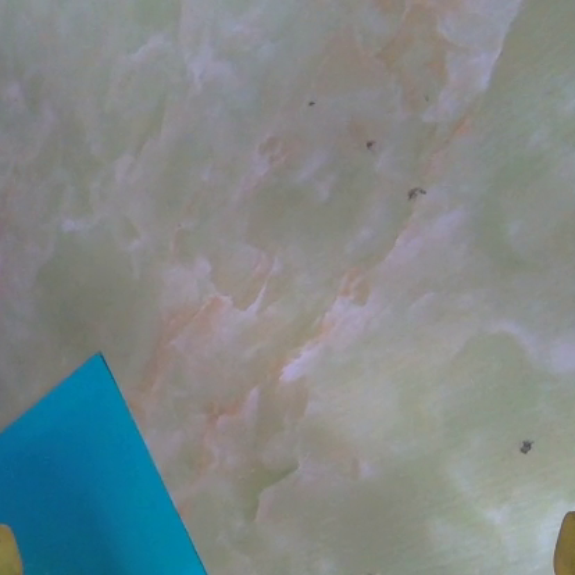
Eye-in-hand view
Prompt: Compute the depth of the blue paper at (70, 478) in camera coordinates. A rough figure will do.
Response: About 9in.

Prompt: How far is the blue paper laterally from where the fingertips are? A rough figure will do.
Response: 3in left.

